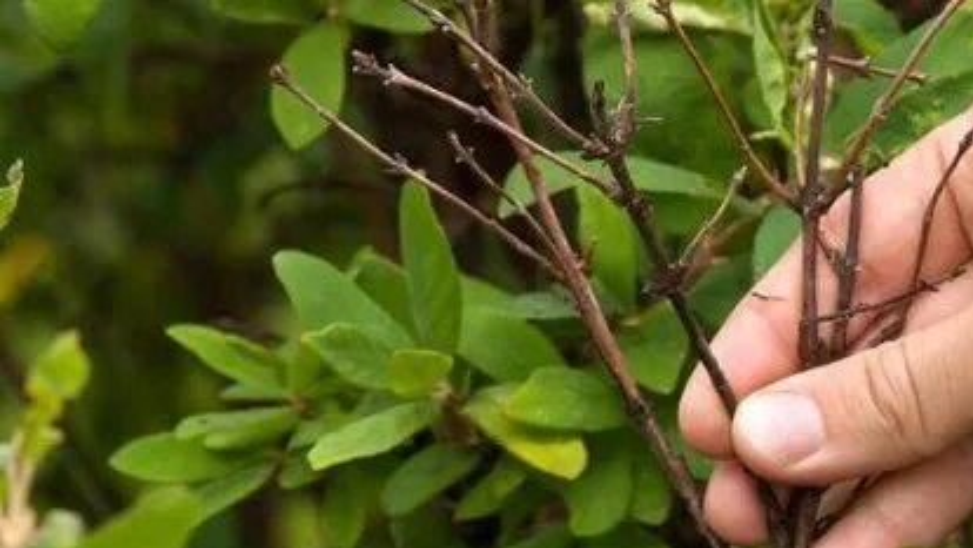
The z-distance from the camera to the dried twig seen at <410, 170> is 789 millimeters.
The z-distance from the camera to the brown branch seen at <609, 349> is 813 millimeters.
The z-distance from the camera to the spot at pixel <586, 389> is 833 millimeters.
The z-distance from the camera to the spot at pixel <551, 245> is 803 millimeters.
The z-distance from the camera to the spot at pixel <358, 351> is 829 millimeters.
The z-distance from the camera to the spot at pixel <565, 45> is 993 millimeters.
The Euclidean distance from the brown branch seen at <609, 349> to the dried twig seen at <410, 170> measures 57 millimeters.
